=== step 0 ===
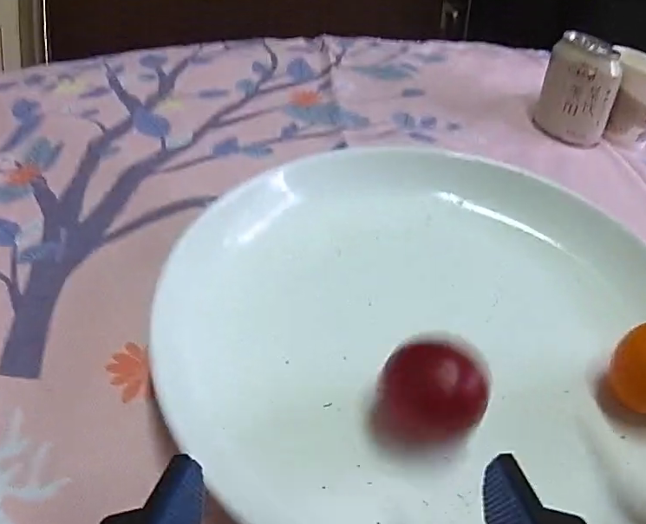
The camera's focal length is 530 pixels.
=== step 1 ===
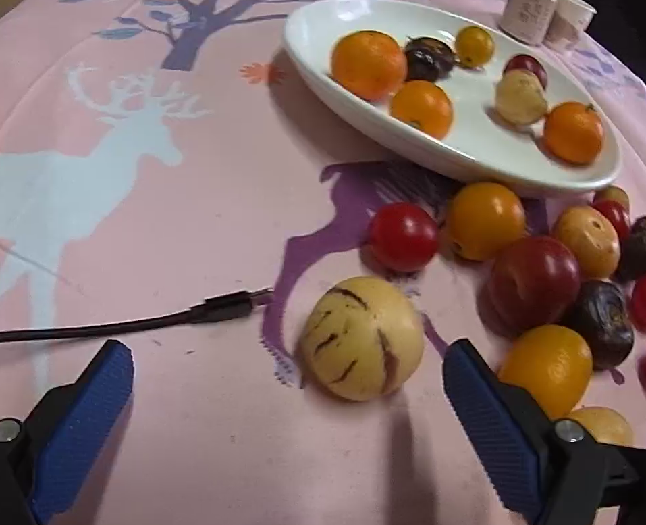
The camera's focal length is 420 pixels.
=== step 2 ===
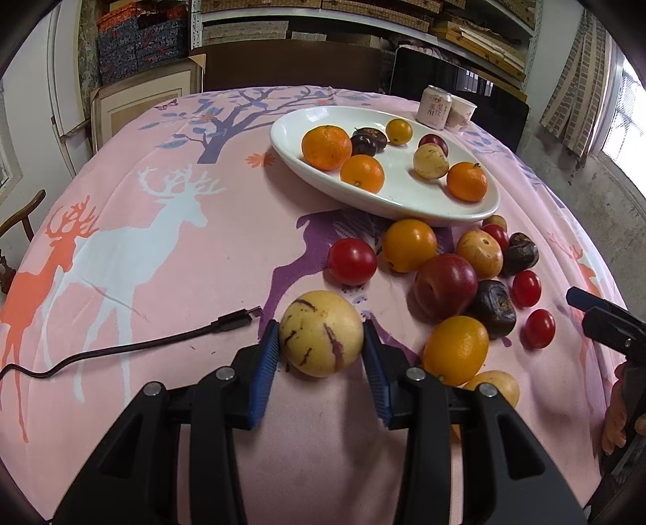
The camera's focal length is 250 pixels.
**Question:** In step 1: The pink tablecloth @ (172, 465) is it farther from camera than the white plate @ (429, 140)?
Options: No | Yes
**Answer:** No

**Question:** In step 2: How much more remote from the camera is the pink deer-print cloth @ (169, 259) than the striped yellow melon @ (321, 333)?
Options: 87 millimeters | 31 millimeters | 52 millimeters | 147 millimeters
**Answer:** 52 millimeters

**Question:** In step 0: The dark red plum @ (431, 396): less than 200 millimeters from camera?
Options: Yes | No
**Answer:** Yes

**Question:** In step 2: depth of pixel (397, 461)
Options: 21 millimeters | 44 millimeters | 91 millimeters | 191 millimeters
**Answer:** 91 millimeters

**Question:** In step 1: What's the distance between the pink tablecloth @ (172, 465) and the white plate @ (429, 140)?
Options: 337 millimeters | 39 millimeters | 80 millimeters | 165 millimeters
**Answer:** 165 millimeters

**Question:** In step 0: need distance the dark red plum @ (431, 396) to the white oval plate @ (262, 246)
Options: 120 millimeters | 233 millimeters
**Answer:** 120 millimeters

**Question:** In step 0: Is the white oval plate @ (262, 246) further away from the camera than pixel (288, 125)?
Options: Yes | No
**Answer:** No

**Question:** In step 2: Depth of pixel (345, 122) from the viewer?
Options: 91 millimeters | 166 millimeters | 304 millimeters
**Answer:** 304 millimeters

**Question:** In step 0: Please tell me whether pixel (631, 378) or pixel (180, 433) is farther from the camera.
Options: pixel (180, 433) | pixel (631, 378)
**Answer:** pixel (631, 378)

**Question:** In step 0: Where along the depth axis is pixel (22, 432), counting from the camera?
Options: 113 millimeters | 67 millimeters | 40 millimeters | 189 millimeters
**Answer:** 189 millimeters

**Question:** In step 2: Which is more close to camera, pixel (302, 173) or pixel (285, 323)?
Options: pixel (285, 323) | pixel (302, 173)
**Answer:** pixel (285, 323)

